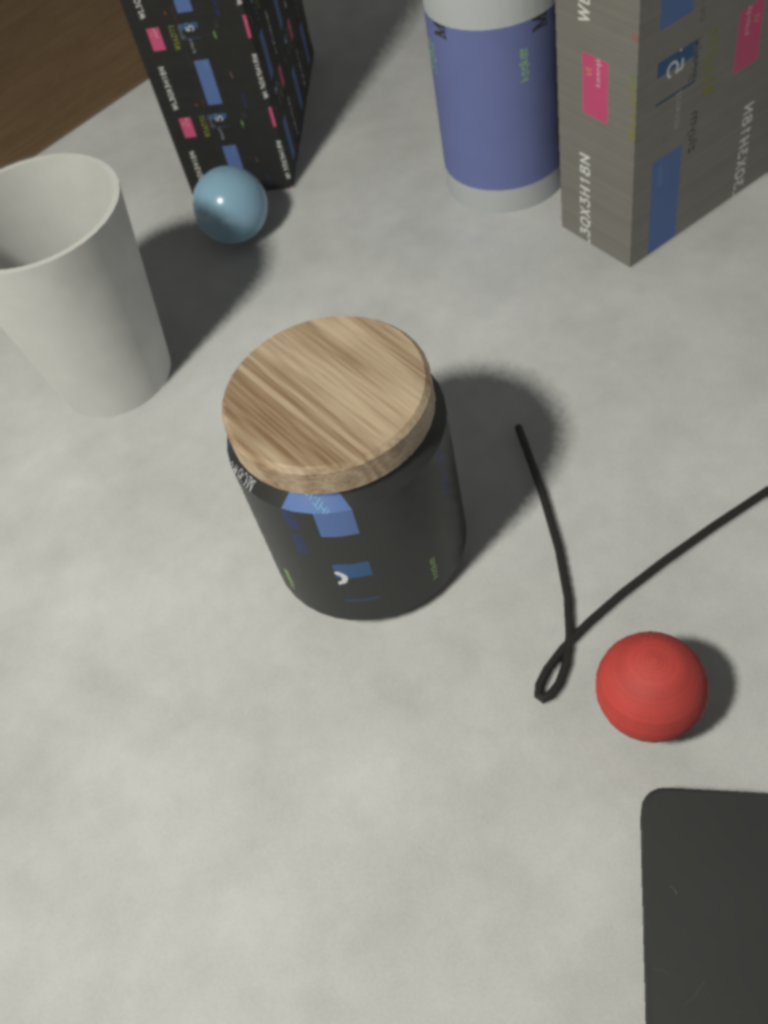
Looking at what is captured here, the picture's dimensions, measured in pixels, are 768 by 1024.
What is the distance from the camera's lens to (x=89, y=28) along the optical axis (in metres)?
2.35

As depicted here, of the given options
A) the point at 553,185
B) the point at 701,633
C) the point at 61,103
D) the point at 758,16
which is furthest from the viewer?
the point at 61,103

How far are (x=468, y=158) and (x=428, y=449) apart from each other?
0.823ft

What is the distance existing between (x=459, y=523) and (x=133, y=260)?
201mm

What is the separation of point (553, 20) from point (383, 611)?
30.5cm

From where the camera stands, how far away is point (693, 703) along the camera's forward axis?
34.8 centimetres

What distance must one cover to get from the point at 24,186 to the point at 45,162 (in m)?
0.02

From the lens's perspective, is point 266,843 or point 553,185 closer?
point 266,843

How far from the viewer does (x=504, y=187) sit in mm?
555

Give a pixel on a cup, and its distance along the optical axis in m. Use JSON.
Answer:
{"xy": [80, 288], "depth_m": 0.449}

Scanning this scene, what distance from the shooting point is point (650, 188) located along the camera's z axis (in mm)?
494

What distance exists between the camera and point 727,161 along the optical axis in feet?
1.71

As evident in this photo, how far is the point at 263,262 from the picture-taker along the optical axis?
0.58 meters

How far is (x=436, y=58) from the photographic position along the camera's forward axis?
0.52m

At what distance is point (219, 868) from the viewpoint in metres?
0.37

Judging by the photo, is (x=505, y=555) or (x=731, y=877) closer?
(x=731, y=877)

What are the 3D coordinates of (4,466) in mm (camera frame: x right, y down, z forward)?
(-194, -23, 514)

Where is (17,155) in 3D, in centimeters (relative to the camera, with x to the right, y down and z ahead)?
(-75.4, -73.4, 207.2)
